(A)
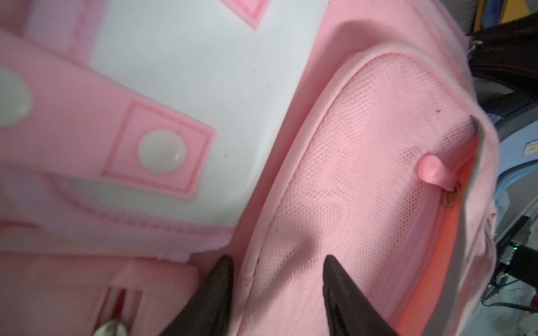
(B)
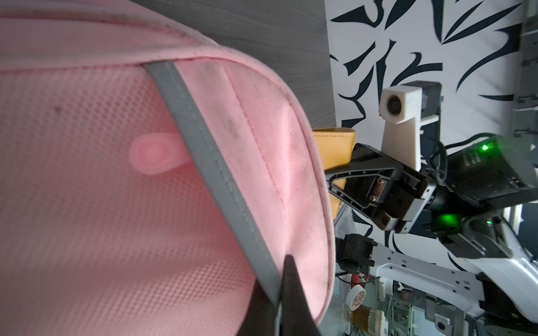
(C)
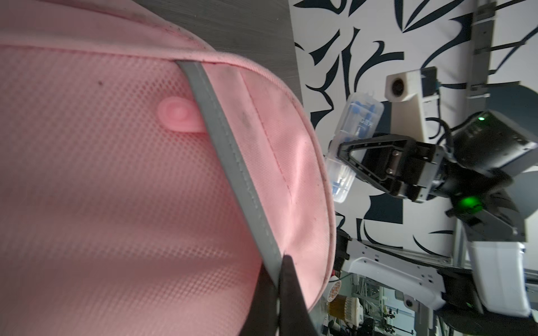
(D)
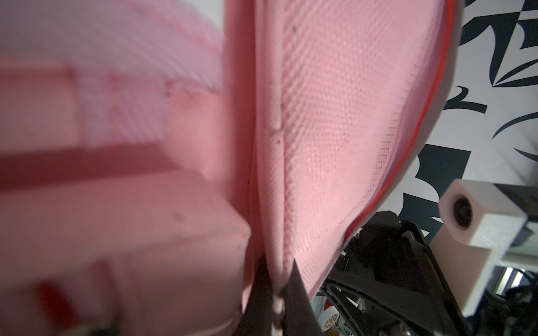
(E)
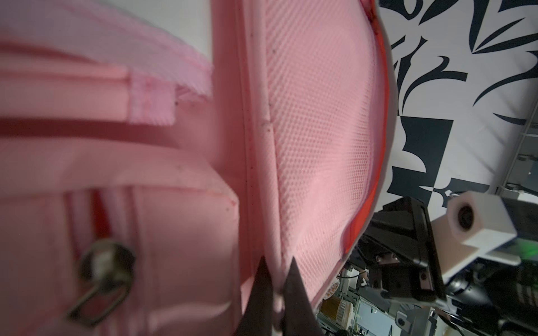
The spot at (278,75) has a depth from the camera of six centimetres.
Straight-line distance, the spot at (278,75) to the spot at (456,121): seventy-two centimetres.
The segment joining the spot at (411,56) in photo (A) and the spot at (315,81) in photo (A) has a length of five centimetres.
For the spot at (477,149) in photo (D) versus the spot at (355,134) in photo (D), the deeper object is the spot at (477,149) in photo (D).
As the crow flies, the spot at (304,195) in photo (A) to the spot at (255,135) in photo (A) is three centimetres.
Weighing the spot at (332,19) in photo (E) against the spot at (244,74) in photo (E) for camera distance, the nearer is the spot at (244,74) in photo (E).
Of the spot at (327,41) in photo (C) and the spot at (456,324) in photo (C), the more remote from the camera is the spot at (327,41) in photo (C).
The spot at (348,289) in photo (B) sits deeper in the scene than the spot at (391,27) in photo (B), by twenty-three centimetres.
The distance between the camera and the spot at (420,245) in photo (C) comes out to sixty-nine centimetres.
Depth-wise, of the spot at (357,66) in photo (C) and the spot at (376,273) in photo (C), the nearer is the spot at (376,273) in photo (C).
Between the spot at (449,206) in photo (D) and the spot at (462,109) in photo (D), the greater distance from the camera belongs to the spot at (462,109) in photo (D).
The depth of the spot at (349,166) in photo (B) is twenty centimetres.
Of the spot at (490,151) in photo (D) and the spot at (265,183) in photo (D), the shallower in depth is the spot at (265,183) in photo (D).
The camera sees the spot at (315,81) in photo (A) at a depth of nine centimetres.
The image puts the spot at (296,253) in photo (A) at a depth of nine centimetres.
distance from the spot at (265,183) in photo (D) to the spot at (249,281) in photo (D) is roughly four centimetres
